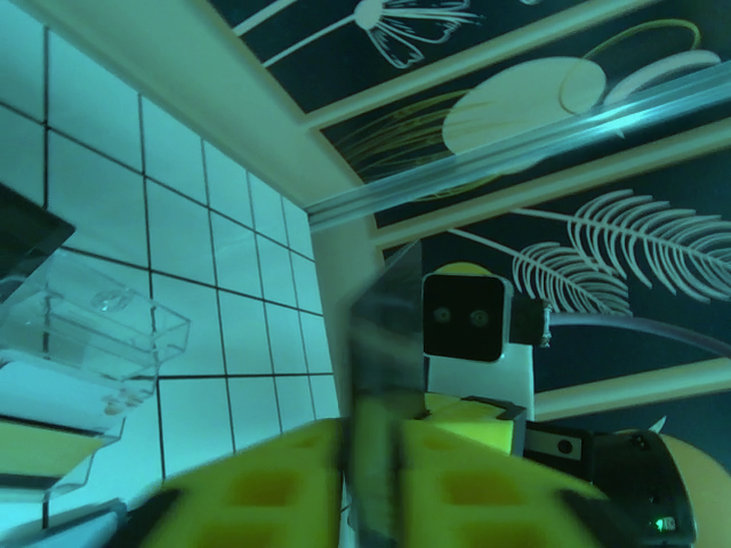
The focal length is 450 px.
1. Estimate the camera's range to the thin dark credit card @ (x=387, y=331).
10.0 cm
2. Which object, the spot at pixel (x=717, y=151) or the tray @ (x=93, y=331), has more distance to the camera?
The spot at pixel (x=717, y=151)
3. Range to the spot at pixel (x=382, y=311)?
9.7 cm
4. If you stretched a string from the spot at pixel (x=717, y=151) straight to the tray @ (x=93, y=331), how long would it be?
86.9 cm
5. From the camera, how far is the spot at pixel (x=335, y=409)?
72.6 cm
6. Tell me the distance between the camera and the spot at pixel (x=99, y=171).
39.2 cm
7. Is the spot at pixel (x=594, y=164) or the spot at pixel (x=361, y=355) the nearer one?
The spot at pixel (x=361, y=355)
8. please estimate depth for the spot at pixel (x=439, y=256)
81.8 cm
